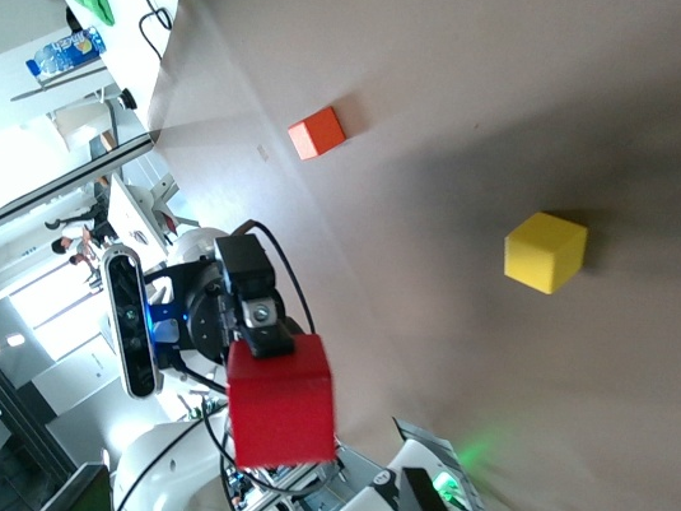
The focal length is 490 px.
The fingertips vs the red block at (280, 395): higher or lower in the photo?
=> lower
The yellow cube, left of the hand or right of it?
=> right
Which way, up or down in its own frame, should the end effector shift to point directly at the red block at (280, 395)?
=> down
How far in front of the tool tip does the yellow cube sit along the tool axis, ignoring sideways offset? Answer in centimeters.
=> 26.3
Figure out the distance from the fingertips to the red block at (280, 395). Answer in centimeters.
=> 17.1
